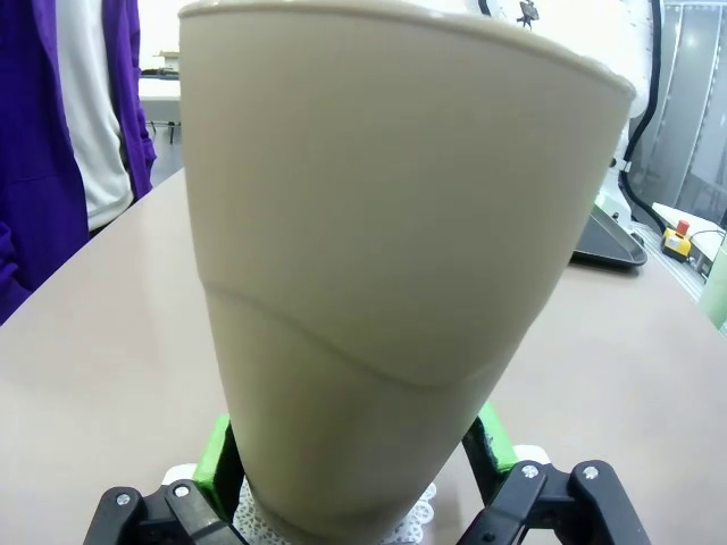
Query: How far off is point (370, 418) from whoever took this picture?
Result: approximately 0.076 m
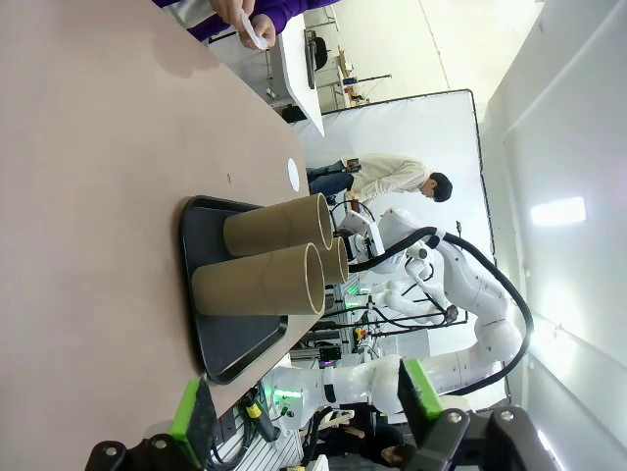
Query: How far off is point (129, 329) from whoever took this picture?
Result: approximately 0.316 m
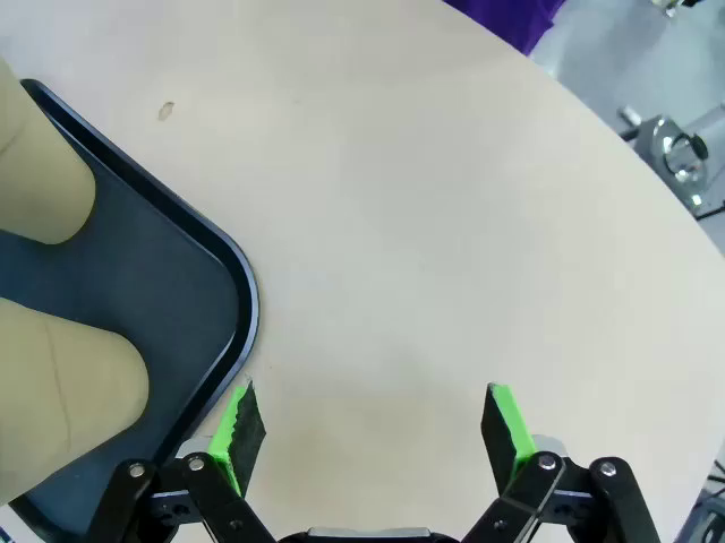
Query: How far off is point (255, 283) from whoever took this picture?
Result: approximately 0.237 m
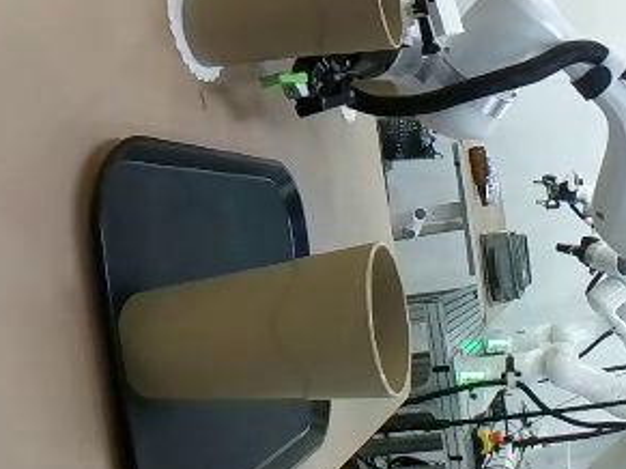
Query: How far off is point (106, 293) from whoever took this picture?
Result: approximately 0.426 m
